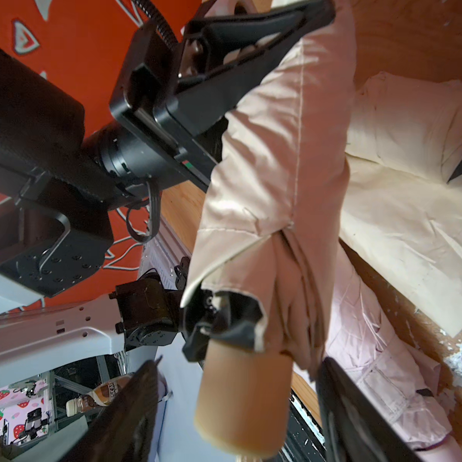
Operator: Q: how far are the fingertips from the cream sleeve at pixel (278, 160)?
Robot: 7.4 cm
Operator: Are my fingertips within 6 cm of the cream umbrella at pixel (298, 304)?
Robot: yes
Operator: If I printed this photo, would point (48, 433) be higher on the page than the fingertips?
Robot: no
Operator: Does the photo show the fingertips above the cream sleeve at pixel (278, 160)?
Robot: no
